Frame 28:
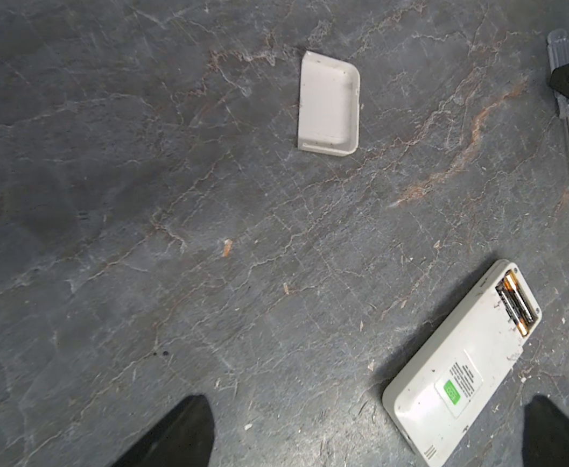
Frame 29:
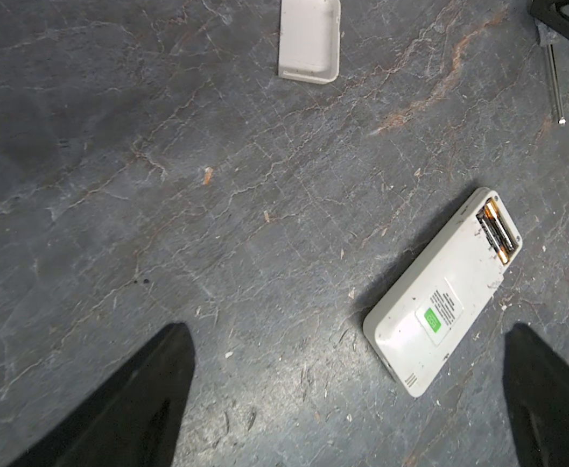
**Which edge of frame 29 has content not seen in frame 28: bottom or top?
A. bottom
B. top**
A

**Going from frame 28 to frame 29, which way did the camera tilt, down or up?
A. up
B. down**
B

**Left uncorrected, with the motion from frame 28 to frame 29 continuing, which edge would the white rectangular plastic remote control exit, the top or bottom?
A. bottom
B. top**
B

